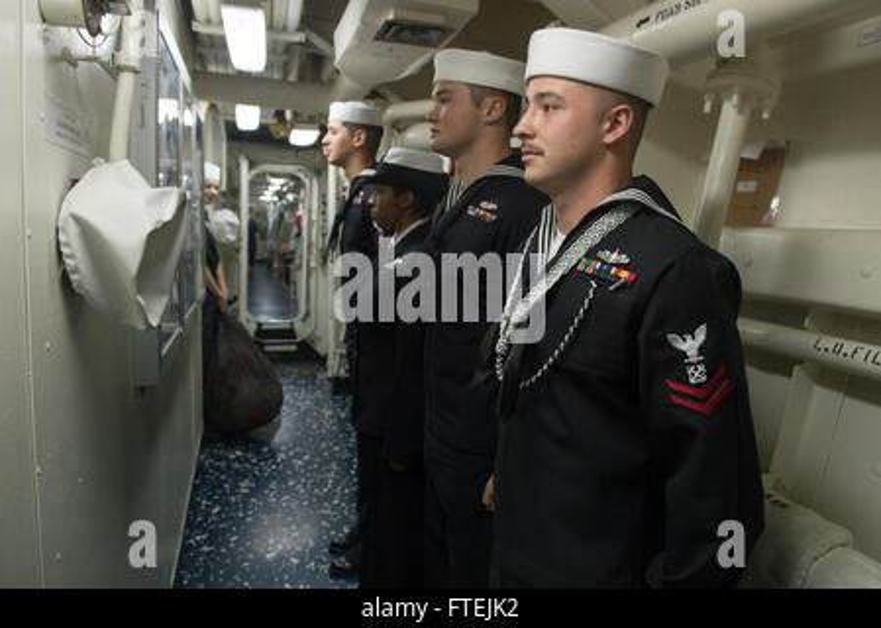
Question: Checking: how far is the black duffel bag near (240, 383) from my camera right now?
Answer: The depth is 354.0 centimeters.

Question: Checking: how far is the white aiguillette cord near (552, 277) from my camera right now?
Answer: The depth is 133.3 centimeters.

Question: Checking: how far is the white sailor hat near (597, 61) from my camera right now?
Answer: The depth is 131.5 centimeters.

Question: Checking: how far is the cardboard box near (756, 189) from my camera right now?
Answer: The depth is 202.1 centimeters.

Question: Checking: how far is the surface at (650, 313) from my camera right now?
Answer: The depth is 119.2 centimeters.

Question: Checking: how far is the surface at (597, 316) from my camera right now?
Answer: The depth is 126.7 centimeters.

